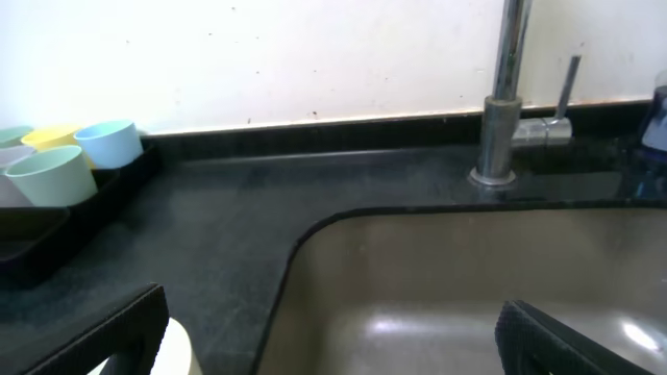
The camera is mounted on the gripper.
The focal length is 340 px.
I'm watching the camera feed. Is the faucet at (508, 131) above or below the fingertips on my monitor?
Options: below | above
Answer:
above
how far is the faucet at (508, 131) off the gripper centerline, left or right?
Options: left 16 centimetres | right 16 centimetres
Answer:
right 16 centimetres
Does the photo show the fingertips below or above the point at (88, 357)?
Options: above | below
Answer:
above
